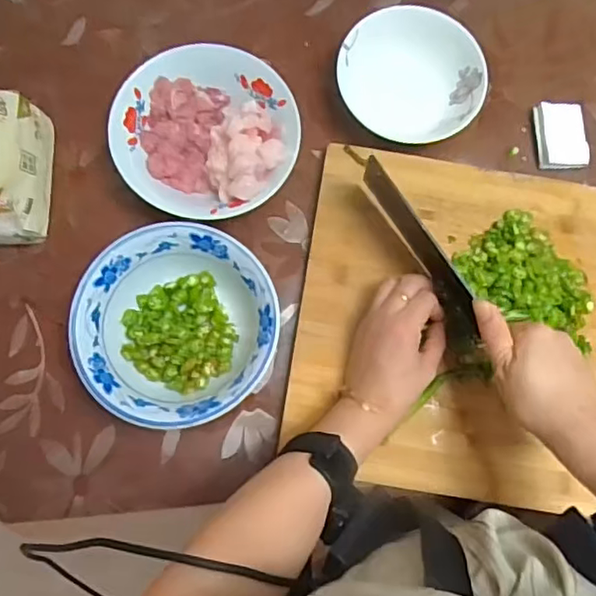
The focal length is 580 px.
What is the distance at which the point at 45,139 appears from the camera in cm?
57.2

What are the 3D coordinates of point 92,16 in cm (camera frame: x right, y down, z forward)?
(-22.5, -30.9, 64.1)

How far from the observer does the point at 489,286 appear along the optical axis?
1.811 ft

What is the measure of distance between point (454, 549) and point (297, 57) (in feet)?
1.63

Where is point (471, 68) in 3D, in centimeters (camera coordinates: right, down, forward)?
(17.5, -23.1, 58.6)

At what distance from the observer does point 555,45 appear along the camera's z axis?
2.090ft

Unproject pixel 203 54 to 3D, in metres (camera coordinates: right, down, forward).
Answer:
(-0.092, -0.238, 0.569)

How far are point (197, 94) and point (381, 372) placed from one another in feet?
1.06

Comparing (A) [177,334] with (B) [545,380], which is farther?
(A) [177,334]

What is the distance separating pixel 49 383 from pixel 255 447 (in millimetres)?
207

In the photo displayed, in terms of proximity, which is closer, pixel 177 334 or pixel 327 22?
pixel 177 334

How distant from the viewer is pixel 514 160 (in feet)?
2.00

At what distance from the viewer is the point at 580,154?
595 millimetres

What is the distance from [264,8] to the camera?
25.16 inches

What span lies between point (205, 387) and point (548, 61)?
0.50m

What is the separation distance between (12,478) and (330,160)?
431 millimetres

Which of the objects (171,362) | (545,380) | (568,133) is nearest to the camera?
(545,380)

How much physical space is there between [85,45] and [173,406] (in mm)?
406

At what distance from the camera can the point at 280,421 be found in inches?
21.36

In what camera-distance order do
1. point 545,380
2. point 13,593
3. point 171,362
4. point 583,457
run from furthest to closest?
point 13,593, point 171,362, point 545,380, point 583,457

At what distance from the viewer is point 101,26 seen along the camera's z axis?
63.6cm

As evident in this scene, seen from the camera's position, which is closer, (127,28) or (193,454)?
(193,454)

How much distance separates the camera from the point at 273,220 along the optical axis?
58.8cm
